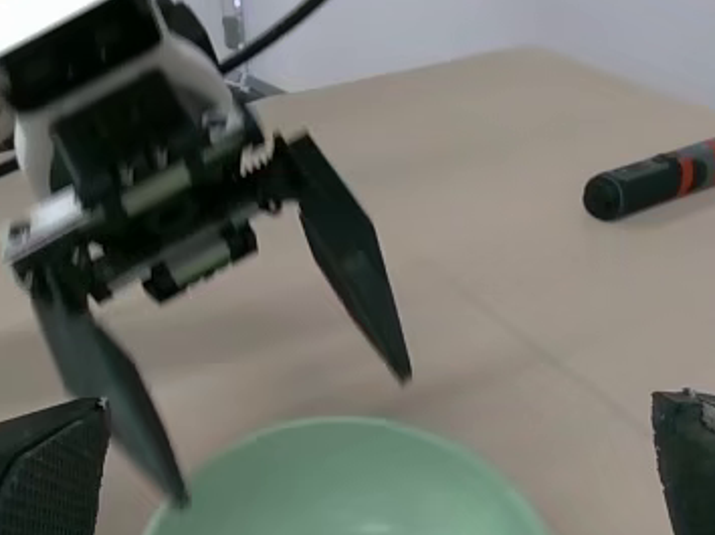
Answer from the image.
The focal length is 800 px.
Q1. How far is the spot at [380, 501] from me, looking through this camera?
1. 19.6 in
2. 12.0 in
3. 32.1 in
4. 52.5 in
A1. 2

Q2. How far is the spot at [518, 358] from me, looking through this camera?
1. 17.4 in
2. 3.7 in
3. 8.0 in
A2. 1

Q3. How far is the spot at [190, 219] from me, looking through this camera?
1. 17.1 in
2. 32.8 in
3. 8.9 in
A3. 3

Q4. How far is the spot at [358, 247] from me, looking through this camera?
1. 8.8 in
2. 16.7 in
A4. 1

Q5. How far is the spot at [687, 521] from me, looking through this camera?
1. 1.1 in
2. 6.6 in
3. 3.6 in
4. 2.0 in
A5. 3

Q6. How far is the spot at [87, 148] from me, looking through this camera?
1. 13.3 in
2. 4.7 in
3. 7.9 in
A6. 3

